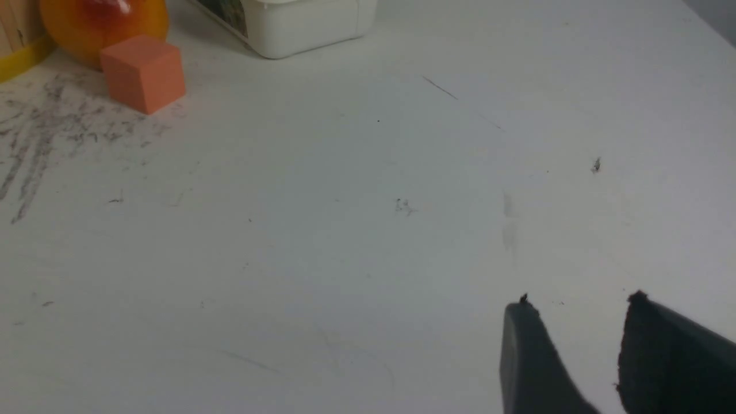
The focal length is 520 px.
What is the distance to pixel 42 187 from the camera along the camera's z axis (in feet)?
0.955

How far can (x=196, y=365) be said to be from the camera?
0.722ft

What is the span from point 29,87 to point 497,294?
0.344 metres

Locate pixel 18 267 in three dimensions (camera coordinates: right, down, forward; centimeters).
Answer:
(-17.1, 2.4, 24.9)

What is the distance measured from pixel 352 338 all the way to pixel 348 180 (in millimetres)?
112

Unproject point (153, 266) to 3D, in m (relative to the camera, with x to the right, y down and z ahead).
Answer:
(-0.110, 0.025, 0.256)

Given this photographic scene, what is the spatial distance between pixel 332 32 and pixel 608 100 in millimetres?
225

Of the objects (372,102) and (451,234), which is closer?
(451,234)

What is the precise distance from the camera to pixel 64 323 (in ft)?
0.752

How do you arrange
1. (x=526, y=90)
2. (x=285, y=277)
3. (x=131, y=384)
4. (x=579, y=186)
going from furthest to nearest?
(x=526, y=90)
(x=579, y=186)
(x=285, y=277)
(x=131, y=384)

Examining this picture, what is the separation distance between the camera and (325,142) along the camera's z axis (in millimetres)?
344

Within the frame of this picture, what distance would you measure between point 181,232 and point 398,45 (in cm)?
26.9

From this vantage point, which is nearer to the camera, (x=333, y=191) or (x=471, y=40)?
(x=333, y=191)

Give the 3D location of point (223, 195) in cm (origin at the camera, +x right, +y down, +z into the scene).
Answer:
(-8.8, -1.2, 29.8)

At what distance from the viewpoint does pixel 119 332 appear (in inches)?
8.98

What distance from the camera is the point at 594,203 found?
1.041 feet

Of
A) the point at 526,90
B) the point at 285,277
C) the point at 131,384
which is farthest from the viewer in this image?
the point at 526,90

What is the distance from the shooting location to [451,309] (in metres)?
0.252

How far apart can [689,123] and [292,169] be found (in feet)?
0.973

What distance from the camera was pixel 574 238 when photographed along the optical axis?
29.4 cm

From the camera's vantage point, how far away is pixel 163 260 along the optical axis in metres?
0.259

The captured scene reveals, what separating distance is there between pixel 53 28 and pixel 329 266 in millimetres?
247

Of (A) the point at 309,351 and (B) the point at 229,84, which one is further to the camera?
(B) the point at 229,84
